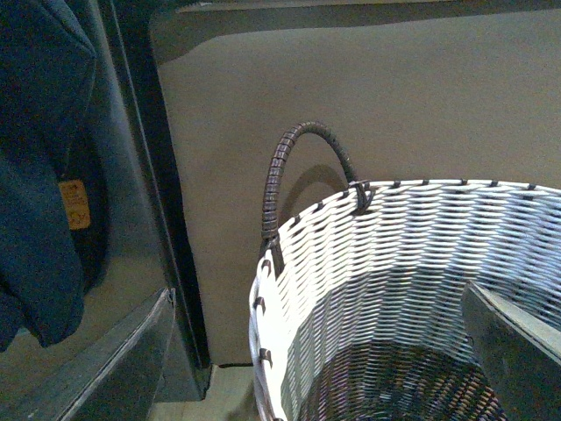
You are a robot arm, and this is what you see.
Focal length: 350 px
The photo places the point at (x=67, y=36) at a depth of 23.3 cm.
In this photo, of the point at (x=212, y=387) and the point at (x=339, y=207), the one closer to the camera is the point at (x=339, y=207).
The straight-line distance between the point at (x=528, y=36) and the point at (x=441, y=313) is 33.8 cm.
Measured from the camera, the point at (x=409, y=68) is 34.0 cm away.
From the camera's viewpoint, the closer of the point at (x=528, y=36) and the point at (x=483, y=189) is the point at (x=528, y=36).
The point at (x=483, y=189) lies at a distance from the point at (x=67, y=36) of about 40.8 cm.
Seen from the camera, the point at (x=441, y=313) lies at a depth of 47.5 cm.
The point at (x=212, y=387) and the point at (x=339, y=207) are 44.9 cm apart.
